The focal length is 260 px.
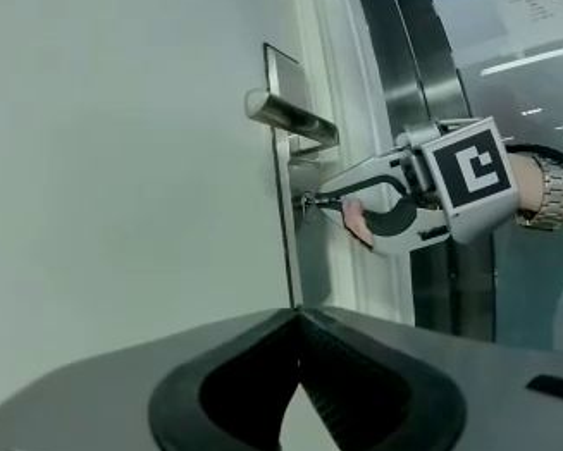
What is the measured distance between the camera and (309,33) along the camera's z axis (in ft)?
1.054

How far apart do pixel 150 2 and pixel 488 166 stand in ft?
0.958

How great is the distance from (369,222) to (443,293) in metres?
0.586

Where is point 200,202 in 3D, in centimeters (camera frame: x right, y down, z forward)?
(-6.5, -1.8, 20.3)

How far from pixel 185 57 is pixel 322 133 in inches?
5.59

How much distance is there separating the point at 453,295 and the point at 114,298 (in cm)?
74.1

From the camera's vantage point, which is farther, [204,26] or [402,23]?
[402,23]

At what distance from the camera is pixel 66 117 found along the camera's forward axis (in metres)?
0.125

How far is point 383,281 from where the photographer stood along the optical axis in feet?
1.205

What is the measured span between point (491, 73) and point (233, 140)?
693 mm

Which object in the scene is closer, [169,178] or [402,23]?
[169,178]

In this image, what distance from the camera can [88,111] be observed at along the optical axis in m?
0.136

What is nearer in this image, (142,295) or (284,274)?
(142,295)

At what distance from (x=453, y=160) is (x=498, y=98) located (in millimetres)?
596

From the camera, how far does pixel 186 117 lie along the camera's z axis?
0.632 feet

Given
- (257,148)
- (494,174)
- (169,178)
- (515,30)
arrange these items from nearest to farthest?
(494,174) < (169,178) < (257,148) < (515,30)

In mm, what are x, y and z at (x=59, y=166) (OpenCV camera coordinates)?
(-131, -30, 125)

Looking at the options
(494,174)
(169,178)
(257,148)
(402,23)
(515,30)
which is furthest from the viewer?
(402,23)

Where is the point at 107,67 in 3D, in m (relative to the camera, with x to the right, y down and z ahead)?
(-0.123, -0.104, 0.141)

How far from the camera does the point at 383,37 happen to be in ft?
1.956

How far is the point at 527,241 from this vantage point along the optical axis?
0.496 metres

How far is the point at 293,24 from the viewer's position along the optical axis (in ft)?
1.029

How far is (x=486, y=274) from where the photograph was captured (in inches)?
22.15
